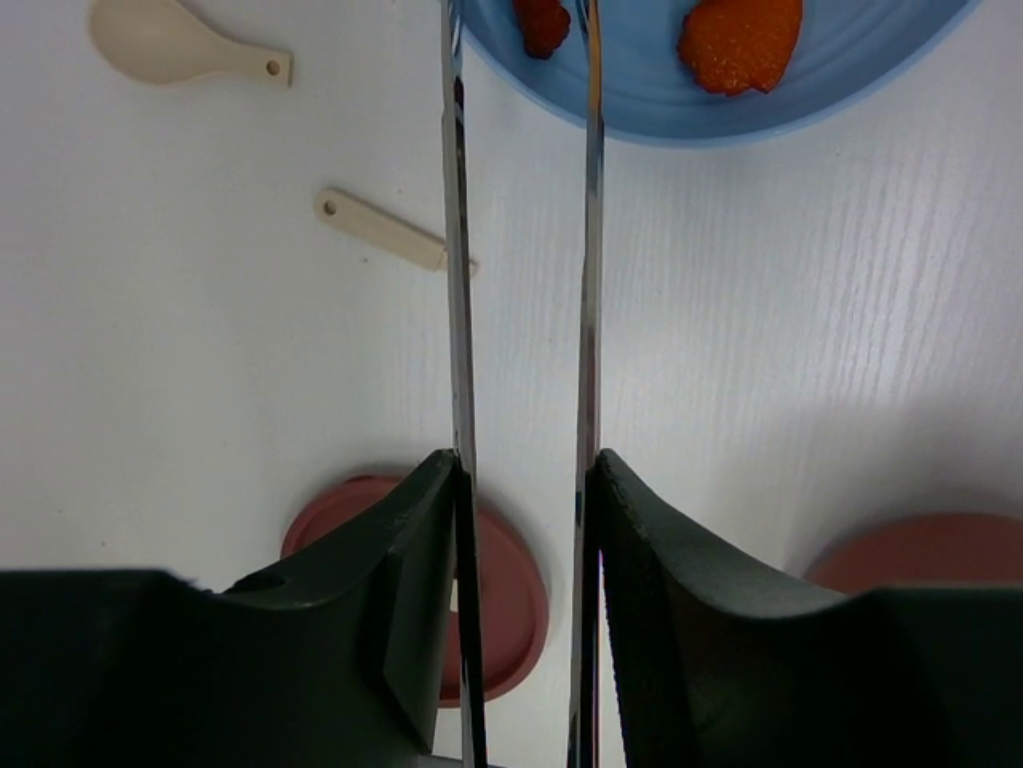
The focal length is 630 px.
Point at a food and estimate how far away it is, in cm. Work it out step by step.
Pixel: (737, 44)
Endpoints: (678, 48), (793, 48)
Size in the image = 793 − 678 = 115 px
True size ≈ 3.7 cm
Distance = focal length × true size ÷ size in the image = 630 × 3.7 ÷ 115 = 20.3 cm
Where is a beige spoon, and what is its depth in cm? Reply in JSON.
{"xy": [151, 40], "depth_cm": 23.9}
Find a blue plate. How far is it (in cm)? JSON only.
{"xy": [857, 44], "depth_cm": 20.2}
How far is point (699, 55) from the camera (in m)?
0.207
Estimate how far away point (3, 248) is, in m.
0.300
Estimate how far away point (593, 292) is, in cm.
26.1
